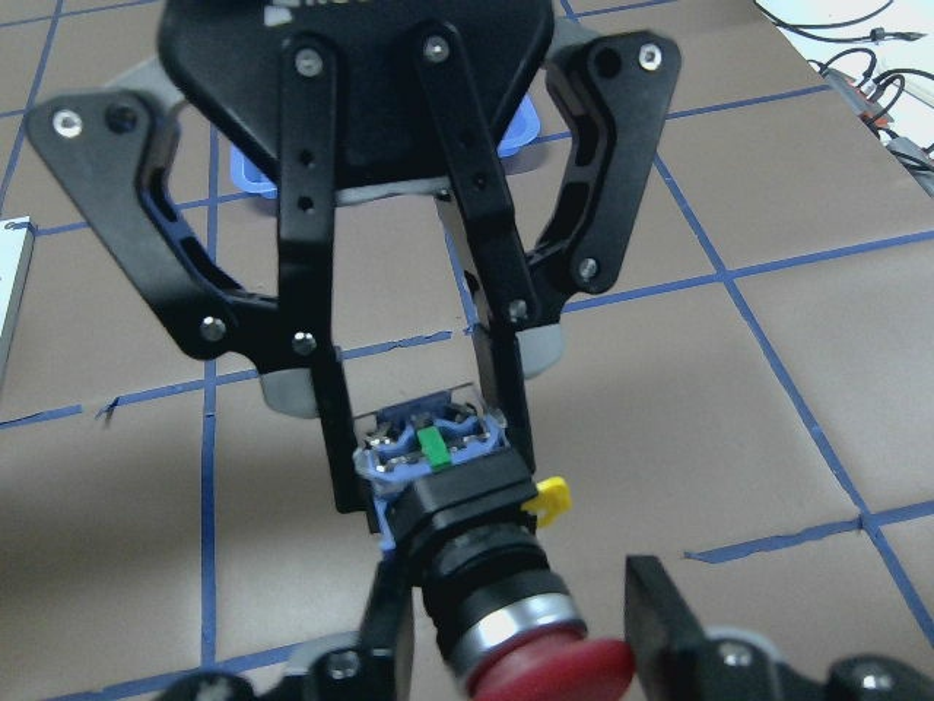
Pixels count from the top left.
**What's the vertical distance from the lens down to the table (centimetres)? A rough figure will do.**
48cm

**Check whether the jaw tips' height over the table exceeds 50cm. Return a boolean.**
false

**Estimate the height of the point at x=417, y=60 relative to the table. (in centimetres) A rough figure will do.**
39cm

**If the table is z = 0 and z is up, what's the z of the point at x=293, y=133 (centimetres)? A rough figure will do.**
38cm

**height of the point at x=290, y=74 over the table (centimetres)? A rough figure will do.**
39cm

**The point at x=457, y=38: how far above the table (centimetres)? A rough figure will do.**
39cm

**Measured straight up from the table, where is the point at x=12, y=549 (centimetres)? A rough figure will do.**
0cm

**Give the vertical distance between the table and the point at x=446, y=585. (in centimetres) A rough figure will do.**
33cm

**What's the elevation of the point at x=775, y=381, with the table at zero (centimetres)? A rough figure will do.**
0cm

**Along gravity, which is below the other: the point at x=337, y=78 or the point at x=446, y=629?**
the point at x=446, y=629

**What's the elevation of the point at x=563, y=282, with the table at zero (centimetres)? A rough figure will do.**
34cm

